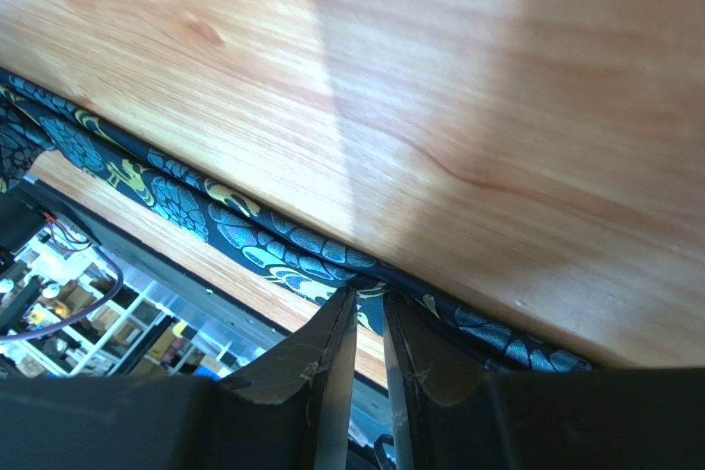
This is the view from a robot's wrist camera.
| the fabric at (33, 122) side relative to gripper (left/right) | left |
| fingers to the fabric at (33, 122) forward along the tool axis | 9.3 cm |
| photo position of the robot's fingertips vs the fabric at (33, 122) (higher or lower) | lower |
